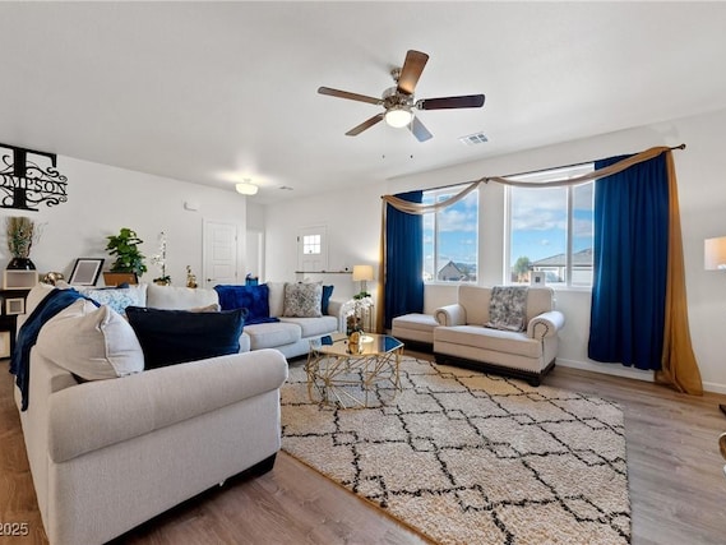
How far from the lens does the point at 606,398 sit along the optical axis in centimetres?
279

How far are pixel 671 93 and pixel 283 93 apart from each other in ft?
10.9

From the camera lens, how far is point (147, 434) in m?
1.29

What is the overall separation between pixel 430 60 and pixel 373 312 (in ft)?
12.8

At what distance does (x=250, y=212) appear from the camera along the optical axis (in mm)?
7305

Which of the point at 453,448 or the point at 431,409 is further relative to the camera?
the point at 431,409

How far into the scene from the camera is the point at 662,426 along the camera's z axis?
2.29 meters

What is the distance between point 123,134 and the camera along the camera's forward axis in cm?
366

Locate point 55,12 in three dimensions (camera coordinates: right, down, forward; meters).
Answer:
(-1.86, -1.57, 1.92)

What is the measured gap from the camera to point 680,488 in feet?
5.40

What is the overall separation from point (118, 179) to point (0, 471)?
4.43 metres

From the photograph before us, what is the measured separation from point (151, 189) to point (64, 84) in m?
2.78

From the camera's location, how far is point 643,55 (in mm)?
2201

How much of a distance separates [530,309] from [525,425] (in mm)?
1649

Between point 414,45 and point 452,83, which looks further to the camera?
point 452,83

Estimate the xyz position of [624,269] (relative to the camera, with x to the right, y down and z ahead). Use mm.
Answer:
(2746, -27, 3306)

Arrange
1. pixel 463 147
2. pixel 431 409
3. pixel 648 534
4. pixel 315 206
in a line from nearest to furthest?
pixel 648 534, pixel 431 409, pixel 463 147, pixel 315 206

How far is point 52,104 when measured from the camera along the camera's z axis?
299 centimetres

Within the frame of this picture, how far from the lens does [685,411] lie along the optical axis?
2547mm

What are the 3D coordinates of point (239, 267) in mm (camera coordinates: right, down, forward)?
(-2539, -105, 6508)

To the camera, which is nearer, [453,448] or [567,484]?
[567,484]

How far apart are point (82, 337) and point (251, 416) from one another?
818mm

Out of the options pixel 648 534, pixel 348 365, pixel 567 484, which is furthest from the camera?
pixel 348 365
